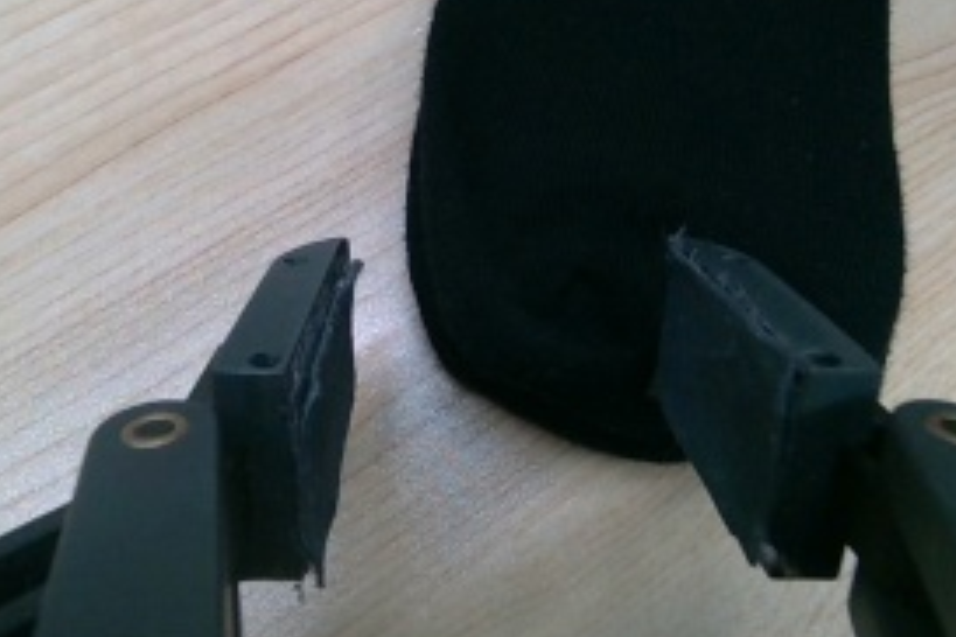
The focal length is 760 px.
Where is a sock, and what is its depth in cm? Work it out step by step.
Pixel: (656, 78)
Edge pixels: (414, 148), (891, 148)
Size in pixels = 891 − 414 = 477 px
Actual size ≈ 8.5 cm
Distance from the camera = focal length × actual size ÷ size in pixels = 760 × 8.5 ÷ 477 = 13.5 cm
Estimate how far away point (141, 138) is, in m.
0.14
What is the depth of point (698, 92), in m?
0.13
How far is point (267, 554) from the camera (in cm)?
7.2
